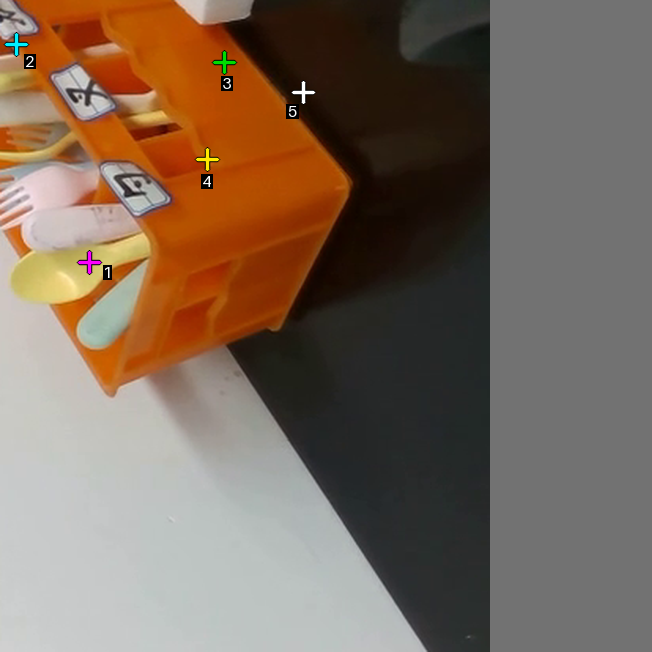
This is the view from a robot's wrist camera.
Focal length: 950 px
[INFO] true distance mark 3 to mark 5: 52 mm.
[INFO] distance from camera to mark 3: 556 mm.
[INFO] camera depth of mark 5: 540 mm.
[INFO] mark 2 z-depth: 506 mm.
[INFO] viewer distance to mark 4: 506 mm.
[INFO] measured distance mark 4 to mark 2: 116 mm.
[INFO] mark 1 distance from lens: 524 mm.
